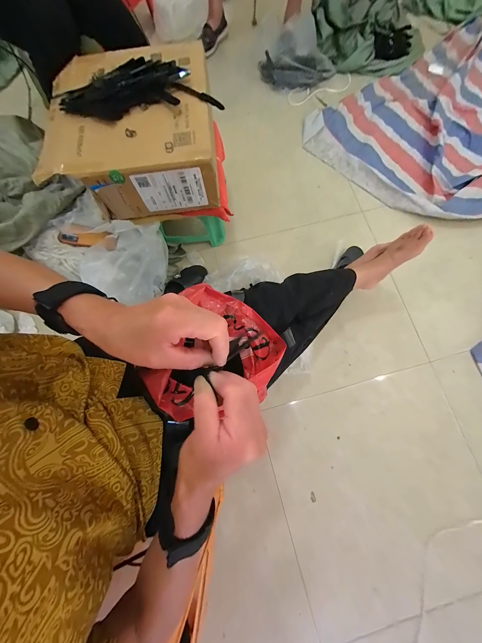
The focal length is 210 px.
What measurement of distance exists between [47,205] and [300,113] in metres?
1.051

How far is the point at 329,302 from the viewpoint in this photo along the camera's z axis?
56.0 cm

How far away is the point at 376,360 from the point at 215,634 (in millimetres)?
895

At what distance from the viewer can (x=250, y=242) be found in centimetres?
80.5

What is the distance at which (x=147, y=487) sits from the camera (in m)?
0.293

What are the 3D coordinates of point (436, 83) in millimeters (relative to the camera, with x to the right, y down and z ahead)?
(891, -1085, 980)

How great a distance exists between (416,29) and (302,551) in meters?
2.195

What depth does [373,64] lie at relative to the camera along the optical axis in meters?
0.970

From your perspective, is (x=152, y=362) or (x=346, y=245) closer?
(x=152, y=362)

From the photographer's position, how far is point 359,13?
38.55 inches

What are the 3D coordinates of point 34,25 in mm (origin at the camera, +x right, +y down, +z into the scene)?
(-658, -940, 683)

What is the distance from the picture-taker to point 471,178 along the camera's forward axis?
0.824 m

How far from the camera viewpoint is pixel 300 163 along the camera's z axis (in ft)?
2.879

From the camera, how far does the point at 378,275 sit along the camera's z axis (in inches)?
23.71

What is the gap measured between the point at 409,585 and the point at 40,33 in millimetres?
2002

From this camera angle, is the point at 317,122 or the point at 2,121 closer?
the point at 2,121

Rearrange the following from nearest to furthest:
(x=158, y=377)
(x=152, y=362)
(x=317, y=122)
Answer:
(x=152, y=362) → (x=158, y=377) → (x=317, y=122)

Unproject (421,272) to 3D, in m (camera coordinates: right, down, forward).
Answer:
(0.630, -0.173, 0.750)

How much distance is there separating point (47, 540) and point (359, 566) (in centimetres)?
83.8

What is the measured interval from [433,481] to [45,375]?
3.257 feet

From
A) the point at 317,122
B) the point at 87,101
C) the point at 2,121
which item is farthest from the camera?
the point at 317,122

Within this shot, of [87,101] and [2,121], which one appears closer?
[87,101]

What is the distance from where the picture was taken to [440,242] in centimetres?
77.1
